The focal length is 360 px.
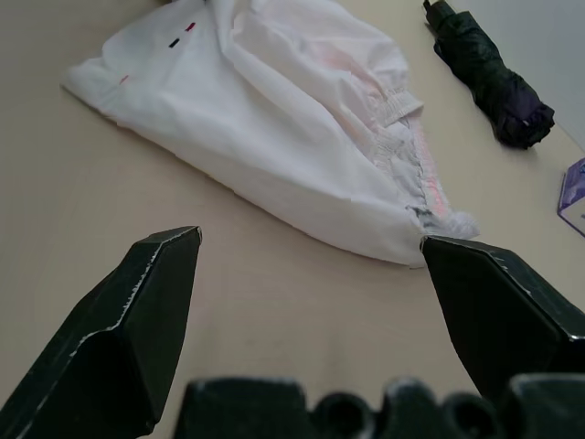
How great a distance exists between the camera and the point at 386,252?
0.26 meters

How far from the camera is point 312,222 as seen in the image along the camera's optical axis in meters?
0.25

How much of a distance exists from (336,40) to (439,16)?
38.0 cm

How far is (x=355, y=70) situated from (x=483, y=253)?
319 mm

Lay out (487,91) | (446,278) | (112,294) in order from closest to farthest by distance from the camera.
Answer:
1. (112,294)
2. (446,278)
3. (487,91)

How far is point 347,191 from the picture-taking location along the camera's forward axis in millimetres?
243

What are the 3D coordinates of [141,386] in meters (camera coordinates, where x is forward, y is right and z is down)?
(0.061, -0.025, 0.028)

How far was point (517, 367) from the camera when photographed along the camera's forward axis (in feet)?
0.21

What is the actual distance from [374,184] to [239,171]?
9.4cm

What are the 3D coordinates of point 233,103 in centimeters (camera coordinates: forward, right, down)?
(25.7, -4.1, -8.2)

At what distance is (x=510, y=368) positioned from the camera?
66mm

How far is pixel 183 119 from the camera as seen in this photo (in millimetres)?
238

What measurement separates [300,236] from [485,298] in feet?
0.63

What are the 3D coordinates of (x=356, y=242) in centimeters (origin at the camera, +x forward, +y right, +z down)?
(25.6, 4.6, 1.7)

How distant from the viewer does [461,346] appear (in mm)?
83

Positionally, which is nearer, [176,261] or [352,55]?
[176,261]

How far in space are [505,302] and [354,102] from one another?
0.27 m

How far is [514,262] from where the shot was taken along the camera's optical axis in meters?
0.07

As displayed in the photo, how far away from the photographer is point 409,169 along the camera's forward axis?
312 mm

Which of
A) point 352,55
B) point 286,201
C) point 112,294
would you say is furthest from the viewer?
point 352,55

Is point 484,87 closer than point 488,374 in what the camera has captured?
No

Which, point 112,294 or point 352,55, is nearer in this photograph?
point 112,294

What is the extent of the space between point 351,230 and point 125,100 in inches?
7.14
